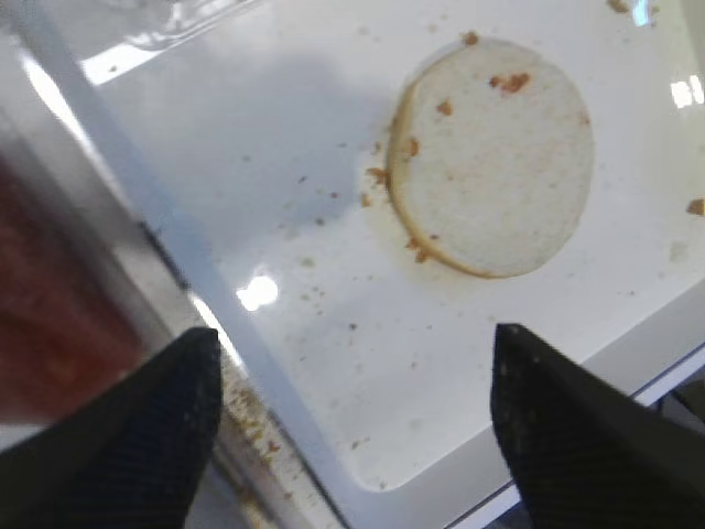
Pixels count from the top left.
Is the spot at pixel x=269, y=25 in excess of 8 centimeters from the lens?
Yes

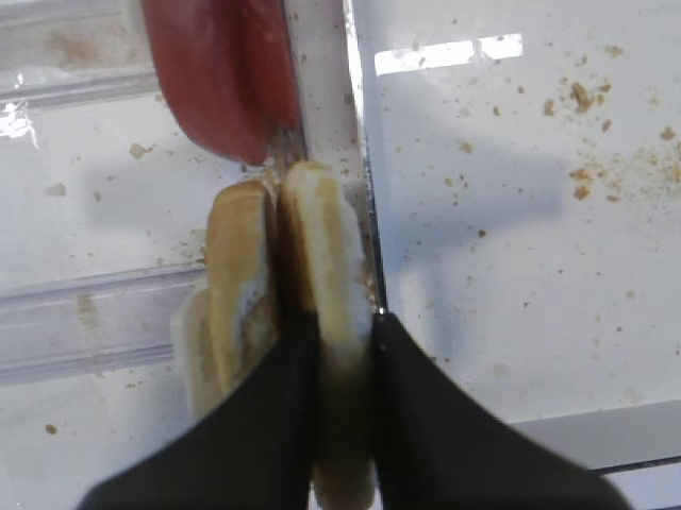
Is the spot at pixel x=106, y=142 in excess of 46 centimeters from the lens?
No

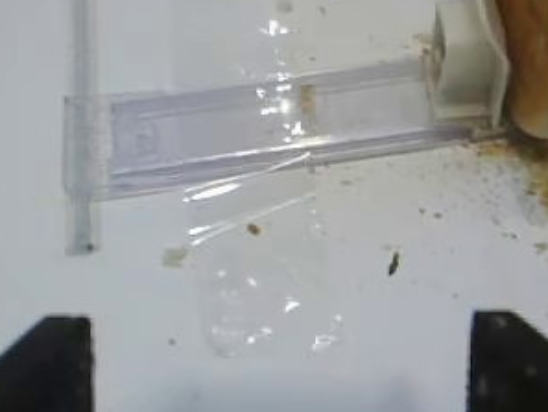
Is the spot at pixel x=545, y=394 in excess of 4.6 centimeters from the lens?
Yes

